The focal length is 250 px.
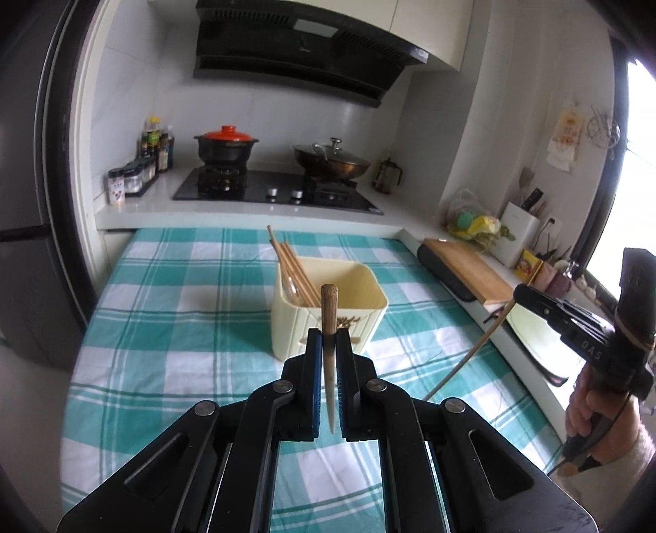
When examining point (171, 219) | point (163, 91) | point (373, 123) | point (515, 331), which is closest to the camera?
point (515, 331)

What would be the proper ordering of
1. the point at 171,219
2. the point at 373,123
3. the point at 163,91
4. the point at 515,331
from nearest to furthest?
the point at 515,331 → the point at 171,219 → the point at 163,91 → the point at 373,123

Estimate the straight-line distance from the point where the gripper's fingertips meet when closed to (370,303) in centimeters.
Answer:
29.8

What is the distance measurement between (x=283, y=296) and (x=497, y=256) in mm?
975

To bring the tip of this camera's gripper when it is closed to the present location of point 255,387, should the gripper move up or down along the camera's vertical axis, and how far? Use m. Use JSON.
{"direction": "down", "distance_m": 0.137}

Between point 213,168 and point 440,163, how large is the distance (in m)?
0.93

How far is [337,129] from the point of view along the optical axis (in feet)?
3.77

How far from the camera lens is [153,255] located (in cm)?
51.9

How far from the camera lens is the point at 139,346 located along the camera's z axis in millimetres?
323

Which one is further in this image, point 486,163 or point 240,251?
point 486,163

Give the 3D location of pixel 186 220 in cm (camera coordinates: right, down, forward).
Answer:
(-39.2, -14.2, 62.5)

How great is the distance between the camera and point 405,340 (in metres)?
0.49

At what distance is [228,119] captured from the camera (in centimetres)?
96.3

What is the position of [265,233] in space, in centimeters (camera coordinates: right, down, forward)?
(-17.4, -11.0, 70.9)

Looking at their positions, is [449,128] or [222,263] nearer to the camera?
[222,263]

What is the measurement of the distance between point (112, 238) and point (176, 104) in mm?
706

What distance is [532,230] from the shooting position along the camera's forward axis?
77.7 cm

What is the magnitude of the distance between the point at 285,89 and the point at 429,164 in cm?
75.7

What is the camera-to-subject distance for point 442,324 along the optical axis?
0.56 meters

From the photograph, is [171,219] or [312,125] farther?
[312,125]

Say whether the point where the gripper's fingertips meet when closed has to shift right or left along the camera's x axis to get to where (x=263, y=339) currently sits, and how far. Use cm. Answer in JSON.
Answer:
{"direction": "left", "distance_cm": 10.8}

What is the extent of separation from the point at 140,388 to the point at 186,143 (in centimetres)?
109.8

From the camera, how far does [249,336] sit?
0.41 m

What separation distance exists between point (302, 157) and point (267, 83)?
473 millimetres

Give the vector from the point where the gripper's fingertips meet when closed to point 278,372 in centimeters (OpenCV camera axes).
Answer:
(-7.5, 12.4, 24.3)

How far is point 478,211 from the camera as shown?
88.1 cm

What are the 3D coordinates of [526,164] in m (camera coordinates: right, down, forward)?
(0.880, -0.469, 0.779)
